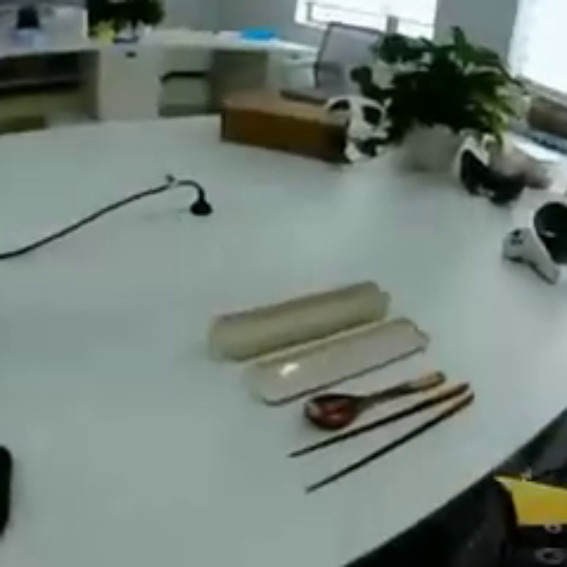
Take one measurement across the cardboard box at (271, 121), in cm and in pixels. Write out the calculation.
Physical size ≈ 29.7 cm
Edge pixels: (224, 112), (345, 136)
Apparent size = √((345 − 224)² + (136 − 112)²) = 123 px
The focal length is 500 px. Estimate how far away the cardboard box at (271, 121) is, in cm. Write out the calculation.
Depth = focal length × physical size ÷ apparent size = 500 × 29.7 ÷ 123 = 120.7 cm
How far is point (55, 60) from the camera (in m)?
4.740
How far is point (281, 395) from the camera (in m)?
0.500
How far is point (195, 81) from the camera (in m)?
4.886
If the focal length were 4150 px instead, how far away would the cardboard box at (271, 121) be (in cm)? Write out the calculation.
Depth = focal length × physical size ÷ apparent size = 4150 × 29.7 ÷ 123 = 1002.1 cm
